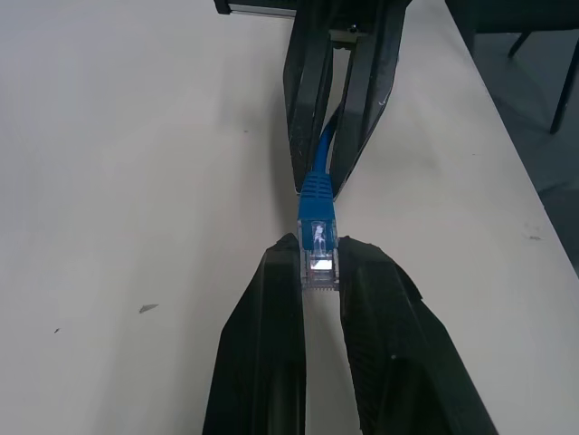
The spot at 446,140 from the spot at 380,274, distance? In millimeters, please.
134mm
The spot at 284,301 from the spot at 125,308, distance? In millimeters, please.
93mm
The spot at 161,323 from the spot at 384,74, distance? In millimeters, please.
116mm
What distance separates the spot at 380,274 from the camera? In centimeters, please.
7.7cm
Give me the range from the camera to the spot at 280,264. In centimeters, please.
8.2cm
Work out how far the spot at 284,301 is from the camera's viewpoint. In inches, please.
2.8in
